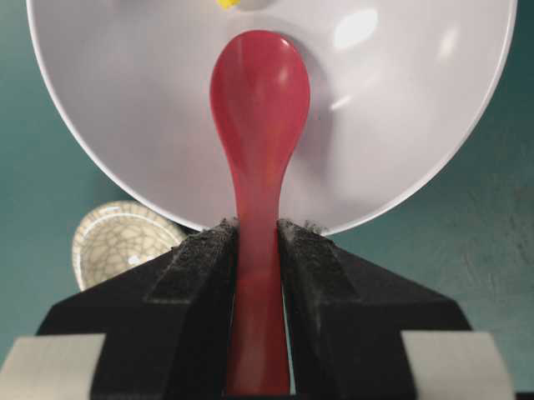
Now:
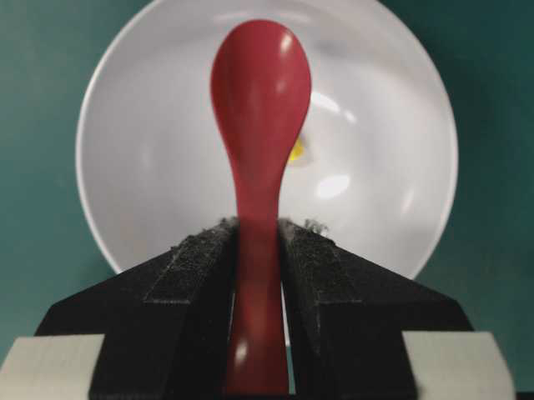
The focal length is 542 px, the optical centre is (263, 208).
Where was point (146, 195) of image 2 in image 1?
[128, 59]
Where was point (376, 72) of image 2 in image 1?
out of view
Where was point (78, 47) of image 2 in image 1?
out of view
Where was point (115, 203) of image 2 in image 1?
[87, 73]
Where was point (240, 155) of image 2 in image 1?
moved
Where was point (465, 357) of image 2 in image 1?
on the gripper
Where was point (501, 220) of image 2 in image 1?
out of view
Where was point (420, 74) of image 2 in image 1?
out of view
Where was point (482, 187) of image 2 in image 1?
out of view
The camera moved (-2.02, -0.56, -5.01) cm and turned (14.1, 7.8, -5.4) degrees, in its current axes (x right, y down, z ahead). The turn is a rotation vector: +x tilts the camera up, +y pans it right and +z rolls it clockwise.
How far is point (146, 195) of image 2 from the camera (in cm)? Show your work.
Same point in image 1: (128, 59)
Lens distortion: small
Without the rotation = (128, 59) rotated by (-14.1, -7.8, 5.4) degrees = (62, 177)
Disparity in x = 62 − 146 = -84 px
Pixels from centre = 62 − 263 = -201 px
Depth = (focal length × move right − pixels from centre × move ahead) / disparity = (542 × (-2.02) − (-201) × (-5.01)) / (-84) = (-1094.84 − 1007.01) / (-84) = -2101.85 / (-84) = 25.0 cm
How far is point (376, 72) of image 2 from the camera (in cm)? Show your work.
Same point in image 1: out of view, so can't triangulate
Estimated depth ≈ 23.6 cm
